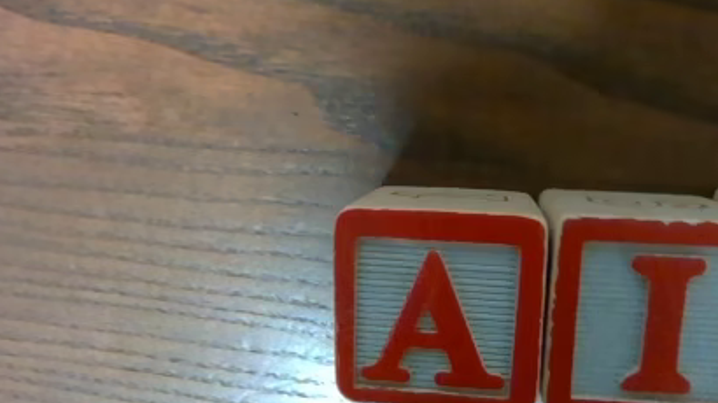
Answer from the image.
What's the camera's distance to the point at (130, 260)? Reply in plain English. Roughly 12.2 cm.
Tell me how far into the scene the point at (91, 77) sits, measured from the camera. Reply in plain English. Looks like 11.9 cm.
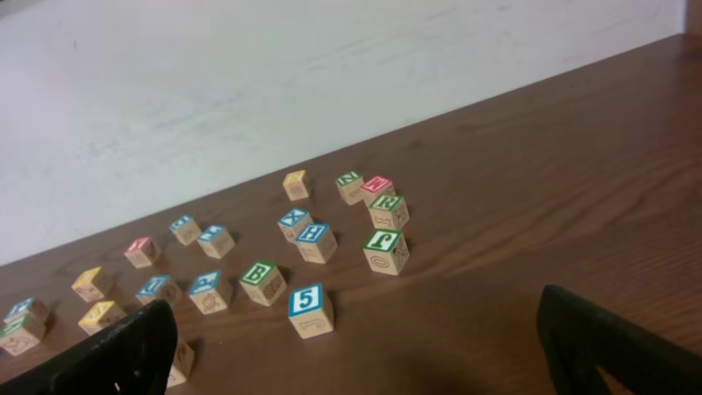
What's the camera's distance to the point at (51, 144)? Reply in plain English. Roughly 58.7 cm.
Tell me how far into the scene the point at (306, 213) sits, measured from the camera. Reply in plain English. Looks like 42.1 cm.
